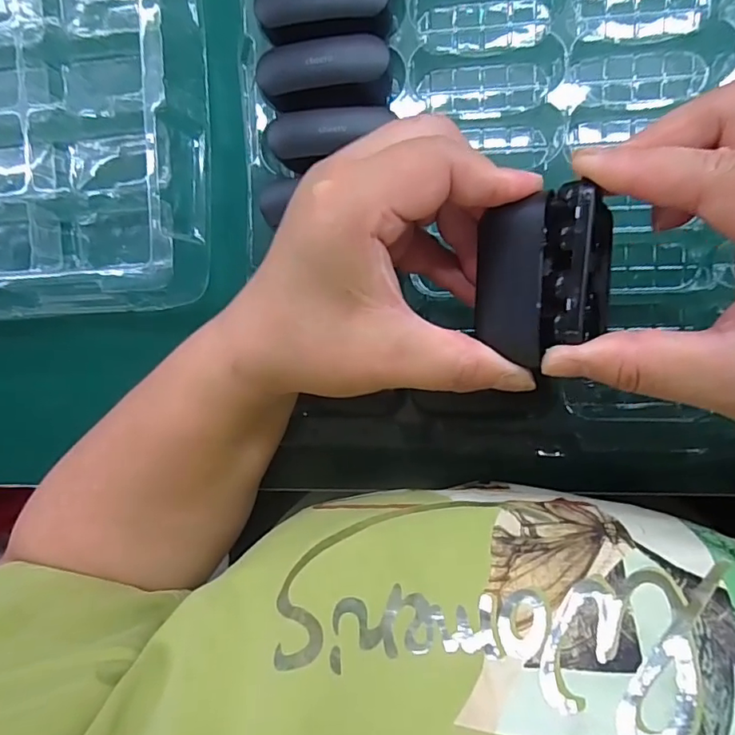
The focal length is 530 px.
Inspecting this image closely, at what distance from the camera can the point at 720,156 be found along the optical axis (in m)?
0.16

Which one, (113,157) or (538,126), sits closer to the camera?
(538,126)

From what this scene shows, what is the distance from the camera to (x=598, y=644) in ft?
0.62

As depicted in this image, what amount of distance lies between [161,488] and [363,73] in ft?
0.71

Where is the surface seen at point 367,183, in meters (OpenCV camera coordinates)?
(0.000, -0.061, 0.175)

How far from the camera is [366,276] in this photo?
185mm

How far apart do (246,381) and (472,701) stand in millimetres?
142

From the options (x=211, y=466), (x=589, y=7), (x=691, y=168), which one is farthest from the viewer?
(x=589, y=7)

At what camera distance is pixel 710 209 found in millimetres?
158

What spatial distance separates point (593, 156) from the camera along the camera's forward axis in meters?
0.18

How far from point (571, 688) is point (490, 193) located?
0.17 m

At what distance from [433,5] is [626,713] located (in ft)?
1.06

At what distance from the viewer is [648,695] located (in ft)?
0.57

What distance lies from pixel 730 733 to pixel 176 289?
0.31 m

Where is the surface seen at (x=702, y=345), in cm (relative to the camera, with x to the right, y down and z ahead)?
(10.7, -0.7, 16.9)

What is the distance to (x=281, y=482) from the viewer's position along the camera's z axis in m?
0.36

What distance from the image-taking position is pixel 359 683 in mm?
173

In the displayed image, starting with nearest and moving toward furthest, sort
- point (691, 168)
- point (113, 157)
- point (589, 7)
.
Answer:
point (691, 168)
point (589, 7)
point (113, 157)

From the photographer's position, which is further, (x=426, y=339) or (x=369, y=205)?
(x=426, y=339)

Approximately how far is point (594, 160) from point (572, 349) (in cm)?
6.4

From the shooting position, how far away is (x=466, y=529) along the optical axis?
22.6 centimetres

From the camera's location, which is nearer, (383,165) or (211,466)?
(383,165)

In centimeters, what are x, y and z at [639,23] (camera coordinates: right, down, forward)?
(13.8, -17.4, 26.8)
